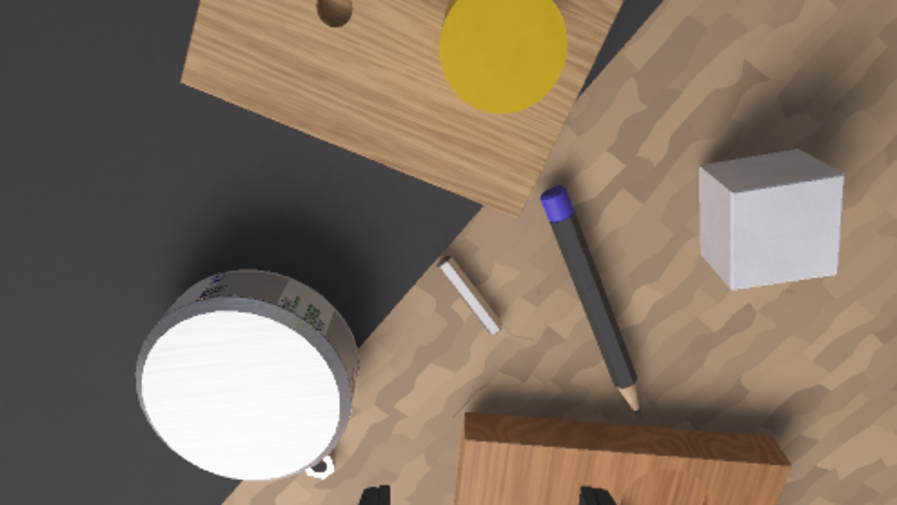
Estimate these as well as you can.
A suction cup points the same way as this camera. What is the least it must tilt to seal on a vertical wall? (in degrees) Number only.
69
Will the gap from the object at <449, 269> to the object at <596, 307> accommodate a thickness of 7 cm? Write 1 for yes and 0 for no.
0
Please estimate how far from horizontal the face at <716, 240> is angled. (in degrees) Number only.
90
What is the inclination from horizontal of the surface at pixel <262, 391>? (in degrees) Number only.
0
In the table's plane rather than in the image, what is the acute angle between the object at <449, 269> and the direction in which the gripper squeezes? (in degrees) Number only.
53
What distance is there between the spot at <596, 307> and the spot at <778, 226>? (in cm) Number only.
7
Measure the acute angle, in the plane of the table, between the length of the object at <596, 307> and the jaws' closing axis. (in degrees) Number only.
65
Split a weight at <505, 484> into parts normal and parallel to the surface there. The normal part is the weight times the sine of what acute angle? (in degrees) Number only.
90
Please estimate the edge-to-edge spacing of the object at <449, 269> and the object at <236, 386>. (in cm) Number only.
4
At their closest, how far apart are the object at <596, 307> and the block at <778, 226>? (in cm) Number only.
4
